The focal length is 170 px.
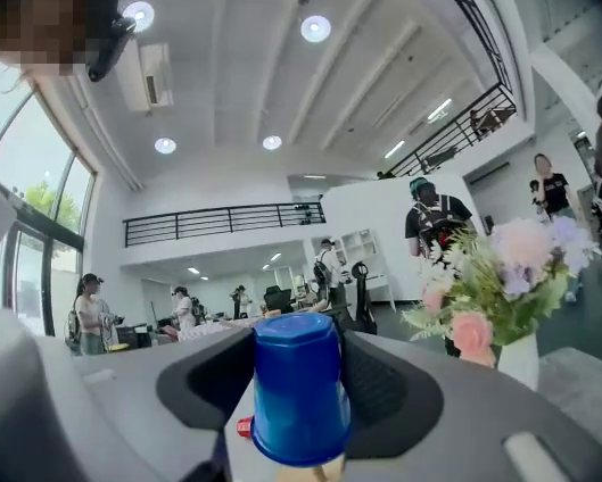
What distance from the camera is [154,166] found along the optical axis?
164.23 inches

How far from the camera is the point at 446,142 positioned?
10.932ft

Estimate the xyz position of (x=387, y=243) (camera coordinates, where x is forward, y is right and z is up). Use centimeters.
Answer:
(357.8, 192.4, -5.5)

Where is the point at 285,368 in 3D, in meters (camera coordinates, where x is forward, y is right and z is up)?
(0.093, -0.010, -0.081)

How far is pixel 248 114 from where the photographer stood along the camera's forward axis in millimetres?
4490

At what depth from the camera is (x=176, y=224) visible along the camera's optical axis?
4083mm

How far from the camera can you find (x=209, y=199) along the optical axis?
4.639 m

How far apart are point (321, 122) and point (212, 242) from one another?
556.3 centimetres

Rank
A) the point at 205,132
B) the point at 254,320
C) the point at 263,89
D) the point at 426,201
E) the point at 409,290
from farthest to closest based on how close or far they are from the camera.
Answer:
the point at 205,132 > the point at 263,89 > the point at 409,290 > the point at 254,320 > the point at 426,201

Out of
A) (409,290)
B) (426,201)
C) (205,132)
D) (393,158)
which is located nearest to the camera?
(426,201)

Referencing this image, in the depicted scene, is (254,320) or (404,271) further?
(404,271)

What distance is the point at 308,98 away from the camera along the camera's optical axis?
4.442 m

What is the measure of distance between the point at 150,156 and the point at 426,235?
7058mm

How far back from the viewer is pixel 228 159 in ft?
16.989

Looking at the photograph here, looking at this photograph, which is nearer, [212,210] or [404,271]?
[404,271]

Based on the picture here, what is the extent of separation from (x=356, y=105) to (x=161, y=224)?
713.4cm

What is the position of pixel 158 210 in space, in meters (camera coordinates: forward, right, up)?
(3.976, -3.996, 0.875)

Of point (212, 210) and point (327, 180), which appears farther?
point (327, 180)

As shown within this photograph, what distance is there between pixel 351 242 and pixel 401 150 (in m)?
5.927

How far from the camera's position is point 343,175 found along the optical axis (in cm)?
698.2

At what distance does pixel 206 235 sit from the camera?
4220 millimetres

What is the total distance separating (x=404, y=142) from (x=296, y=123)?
487.7cm

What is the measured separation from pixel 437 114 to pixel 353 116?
11.236ft
